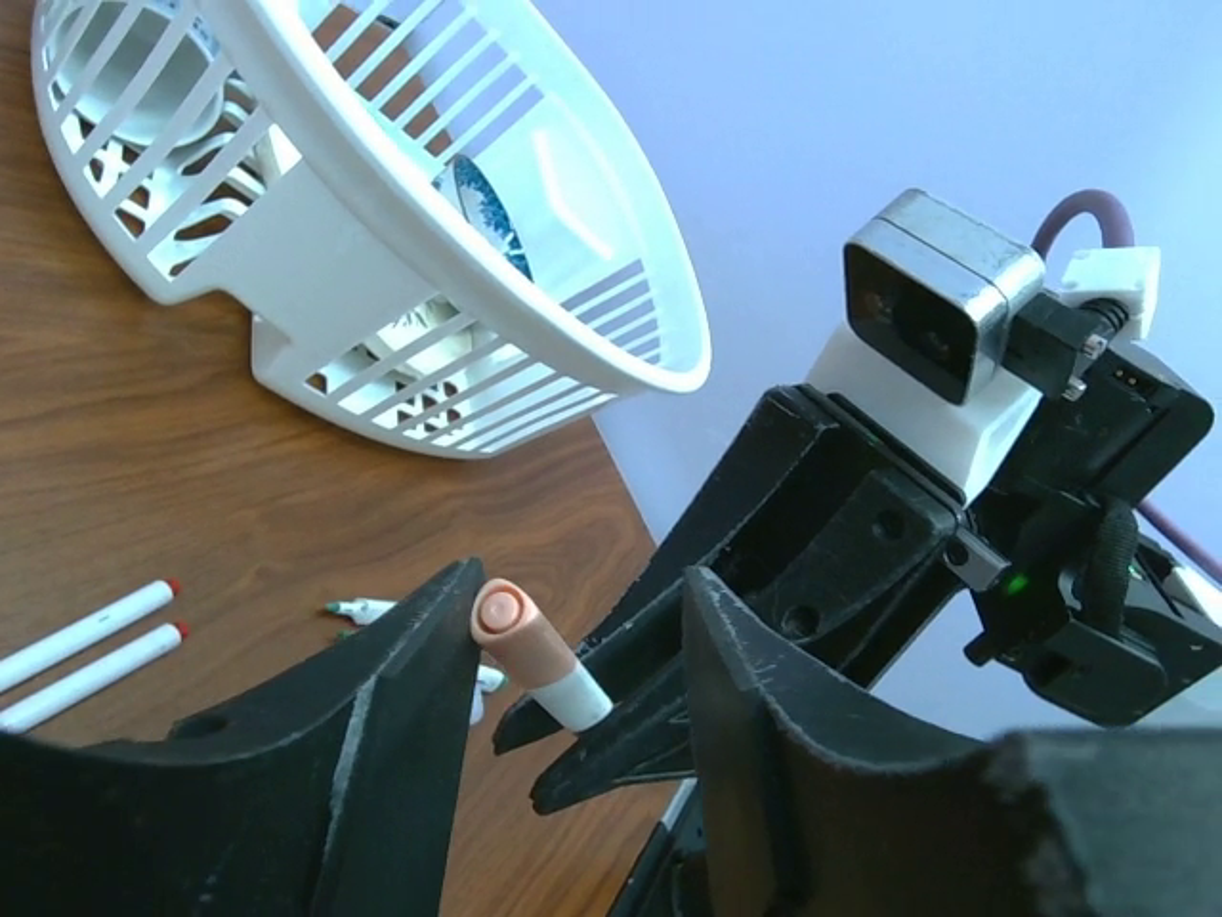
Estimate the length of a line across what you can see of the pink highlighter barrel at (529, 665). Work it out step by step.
Actual size ≈ 1.3 cm
Endpoints: (512, 681), (560, 637)
Size in pixels = sqrt((560 - 512)^2 + (681 - 637)^2) = 65 px
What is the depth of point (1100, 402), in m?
0.232
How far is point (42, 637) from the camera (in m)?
0.252
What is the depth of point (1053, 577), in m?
0.266
